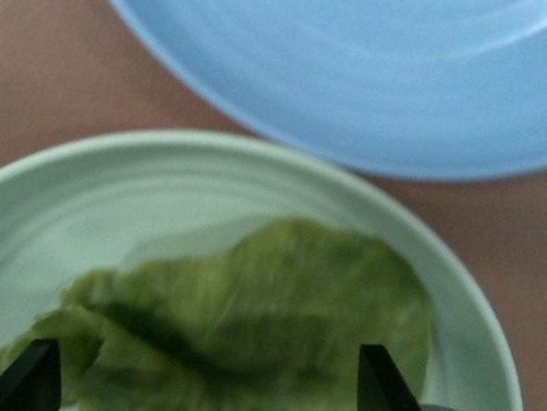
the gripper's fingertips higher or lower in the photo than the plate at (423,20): lower
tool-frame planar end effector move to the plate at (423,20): right 6 centimeters, then up 11 centimeters
